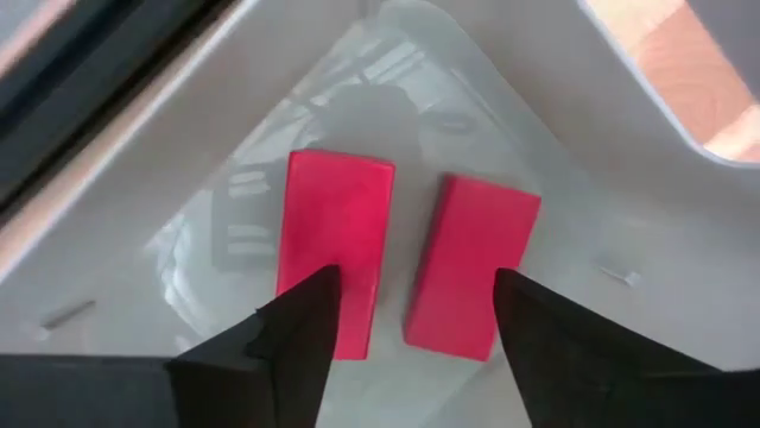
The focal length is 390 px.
According to the wrist camera, the red block near x=339, y=183 sits relative to the claw's center line at 2.6 centimetres up.
The lateral move that lines the hand up with the red block near x=339, y=183 is 2.3 centimetres left.
Projected onto the approach axis, the distance from the fingertips to the red block near x=339, y=183 comes to 1.3 centimetres.
